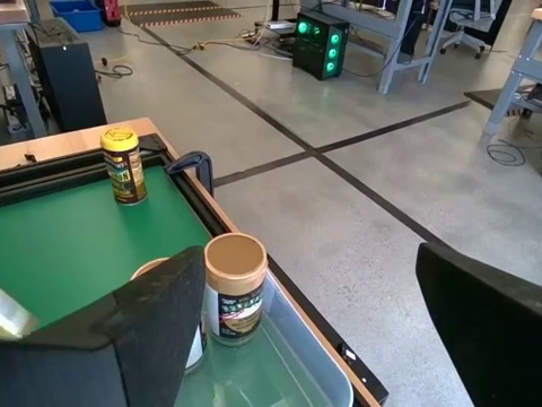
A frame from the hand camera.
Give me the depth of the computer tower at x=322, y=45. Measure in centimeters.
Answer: Looks like 308.6 centimeters.
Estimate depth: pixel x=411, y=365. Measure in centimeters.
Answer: It's roughly 125.5 centimeters from the lens.
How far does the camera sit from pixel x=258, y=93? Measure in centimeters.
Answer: Roughly 294.3 centimeters from the viewpoint.
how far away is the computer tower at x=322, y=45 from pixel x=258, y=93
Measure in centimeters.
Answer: My estimate is 71.4 centimeters.
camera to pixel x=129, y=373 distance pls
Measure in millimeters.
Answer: Its depth is about 64 millimeters.
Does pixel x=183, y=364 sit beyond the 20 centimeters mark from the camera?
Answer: No.
